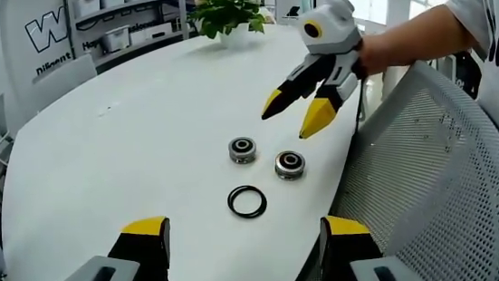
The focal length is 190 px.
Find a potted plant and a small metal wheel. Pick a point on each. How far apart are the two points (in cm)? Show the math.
Potted plant: pixel (229, 14), depth ≈ 74.0 cm
Small metal wheel: pixel (289, 162), depth ≈ 25.6 cm
Offset across the image ≈ 58.6 cm
Depth offset = 74.0 − 25.6 = 48.4 cm
Total distance = √(offset across the image² + depth offset²) = √(58.6² + 48.4²) = 76.0 cm
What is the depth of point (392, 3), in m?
3.054
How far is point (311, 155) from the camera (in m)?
0.290
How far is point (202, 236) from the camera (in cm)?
19.0
